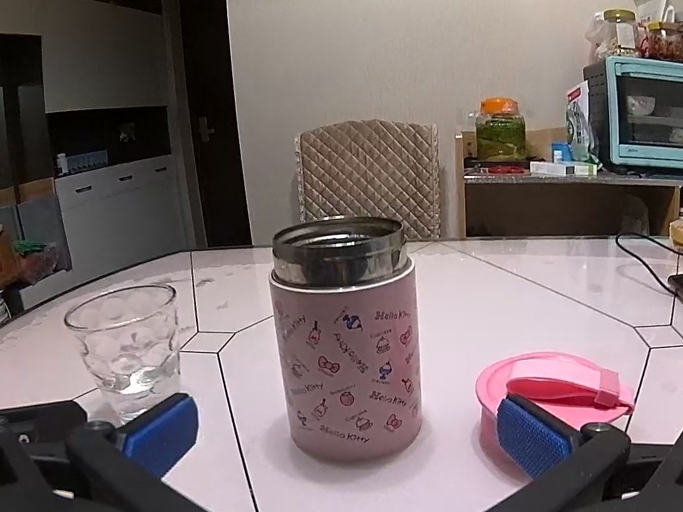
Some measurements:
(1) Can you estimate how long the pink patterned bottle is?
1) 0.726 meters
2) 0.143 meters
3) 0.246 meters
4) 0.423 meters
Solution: 2
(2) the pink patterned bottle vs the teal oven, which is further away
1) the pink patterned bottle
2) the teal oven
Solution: 2
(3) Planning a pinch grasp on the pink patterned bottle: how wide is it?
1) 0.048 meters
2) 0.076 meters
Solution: 2
